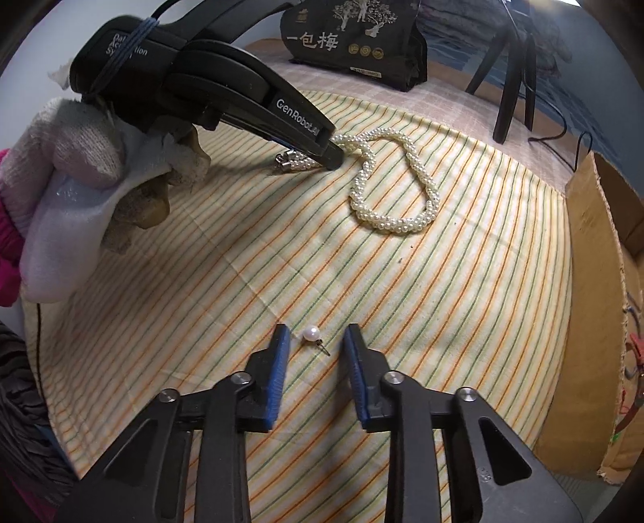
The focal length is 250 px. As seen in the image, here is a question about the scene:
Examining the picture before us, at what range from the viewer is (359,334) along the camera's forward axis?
4.30 inches

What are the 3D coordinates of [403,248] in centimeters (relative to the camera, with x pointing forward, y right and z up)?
(13.8, 5.0, 1.1)

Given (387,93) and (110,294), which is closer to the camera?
(110,294)

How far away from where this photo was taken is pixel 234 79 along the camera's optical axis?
64mm

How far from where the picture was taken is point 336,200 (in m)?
0.158

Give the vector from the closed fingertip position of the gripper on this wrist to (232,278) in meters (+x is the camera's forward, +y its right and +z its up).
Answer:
(0.012, -0.051, 0.030)

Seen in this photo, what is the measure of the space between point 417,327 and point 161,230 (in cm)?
19.2

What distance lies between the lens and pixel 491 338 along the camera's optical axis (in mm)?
107

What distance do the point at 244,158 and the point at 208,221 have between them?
0.225ft

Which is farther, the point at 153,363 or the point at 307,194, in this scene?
the point at 307,194

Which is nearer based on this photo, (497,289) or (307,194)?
(497,289)

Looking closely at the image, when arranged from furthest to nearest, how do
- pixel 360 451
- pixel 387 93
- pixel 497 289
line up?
1. pixel 387 93
2. pixel 497 289
3. pixel 360 451

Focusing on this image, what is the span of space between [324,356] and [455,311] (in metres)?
0.074

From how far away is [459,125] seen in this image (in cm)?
19.5

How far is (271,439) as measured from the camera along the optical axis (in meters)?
0.100

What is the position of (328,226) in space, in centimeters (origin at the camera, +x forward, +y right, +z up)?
(15.0, 0.7, 2.5)

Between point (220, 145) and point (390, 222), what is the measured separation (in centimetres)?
17.7

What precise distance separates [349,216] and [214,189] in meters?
0.109

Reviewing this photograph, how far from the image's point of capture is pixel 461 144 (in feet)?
0.571

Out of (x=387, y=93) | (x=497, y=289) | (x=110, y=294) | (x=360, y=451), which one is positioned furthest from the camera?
(x=387, y=93)

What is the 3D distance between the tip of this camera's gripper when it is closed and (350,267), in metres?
0.041

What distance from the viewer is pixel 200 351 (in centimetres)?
12.4

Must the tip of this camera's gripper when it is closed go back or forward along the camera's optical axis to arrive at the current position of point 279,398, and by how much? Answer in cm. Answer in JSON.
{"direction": "back", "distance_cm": 5.7}

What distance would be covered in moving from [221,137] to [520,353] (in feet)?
0.986

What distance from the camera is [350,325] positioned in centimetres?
11.7

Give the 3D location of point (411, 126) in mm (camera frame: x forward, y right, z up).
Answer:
(191, 87, 130)

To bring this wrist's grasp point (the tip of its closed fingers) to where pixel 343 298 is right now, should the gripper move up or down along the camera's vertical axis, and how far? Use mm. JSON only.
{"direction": "up", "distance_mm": 20}
